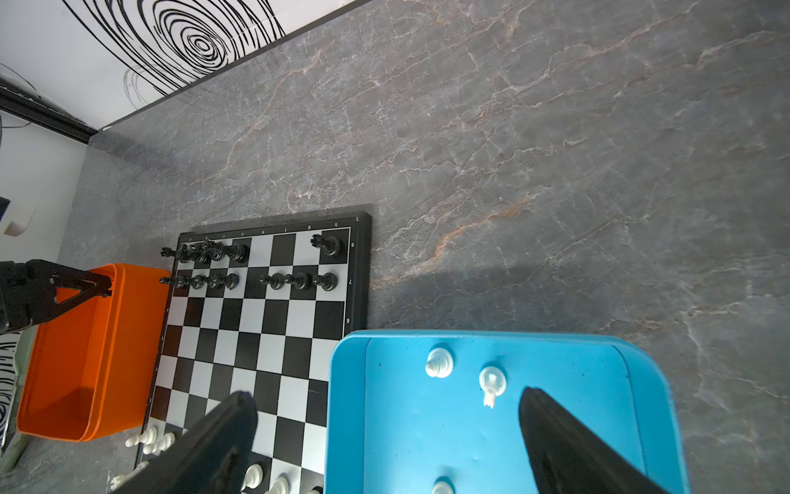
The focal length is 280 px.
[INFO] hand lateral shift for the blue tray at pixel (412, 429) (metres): 0.022 to the right
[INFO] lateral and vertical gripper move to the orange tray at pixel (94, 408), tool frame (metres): 0.310 to the left, 0.191 down
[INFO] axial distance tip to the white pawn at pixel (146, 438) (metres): 0.121
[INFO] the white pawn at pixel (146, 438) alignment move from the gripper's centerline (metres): 0.258 to the left, 0.222 down
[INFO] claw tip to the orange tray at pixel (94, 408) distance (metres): 0.388
